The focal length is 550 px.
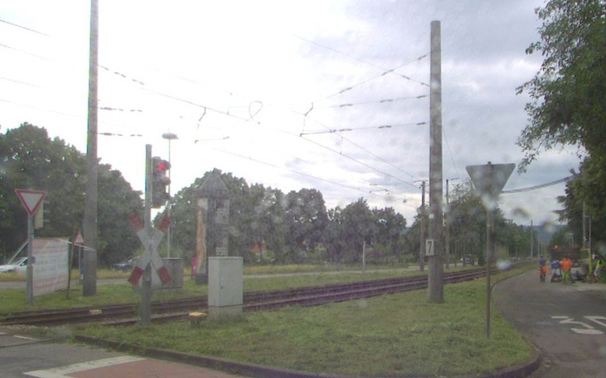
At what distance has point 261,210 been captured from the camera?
247 feet

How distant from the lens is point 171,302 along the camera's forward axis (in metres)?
19.2

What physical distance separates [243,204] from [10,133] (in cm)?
2844

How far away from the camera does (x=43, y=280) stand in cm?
1833

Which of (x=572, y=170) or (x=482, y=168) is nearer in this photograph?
(x=482, y=168)

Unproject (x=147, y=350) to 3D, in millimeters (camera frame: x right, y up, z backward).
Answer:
(-2390, -2404, -8577)

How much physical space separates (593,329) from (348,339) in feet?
22.3

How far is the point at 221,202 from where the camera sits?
26371 millimetres

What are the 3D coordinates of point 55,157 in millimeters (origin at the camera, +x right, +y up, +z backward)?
(-24250, 2808, -57183)

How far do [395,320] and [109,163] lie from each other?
57576mm

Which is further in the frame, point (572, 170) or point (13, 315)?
point (572, 170)

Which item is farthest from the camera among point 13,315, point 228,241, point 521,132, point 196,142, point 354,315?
point 228,241

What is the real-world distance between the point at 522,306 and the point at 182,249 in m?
60.2

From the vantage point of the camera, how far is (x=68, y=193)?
58.2m

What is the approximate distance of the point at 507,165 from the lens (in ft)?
29.8

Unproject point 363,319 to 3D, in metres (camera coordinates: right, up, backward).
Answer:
(1.38, -2.81, -12.21)

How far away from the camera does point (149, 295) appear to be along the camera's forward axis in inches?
796

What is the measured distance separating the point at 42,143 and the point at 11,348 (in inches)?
2062

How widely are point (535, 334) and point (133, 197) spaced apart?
55.8 meters

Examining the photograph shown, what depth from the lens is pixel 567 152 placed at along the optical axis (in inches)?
939

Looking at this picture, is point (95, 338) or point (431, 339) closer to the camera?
point (431, 339)

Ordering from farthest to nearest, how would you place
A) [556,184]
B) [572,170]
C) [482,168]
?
[572,170] → [556,184] → [482,168]

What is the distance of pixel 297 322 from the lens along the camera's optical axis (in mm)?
11259
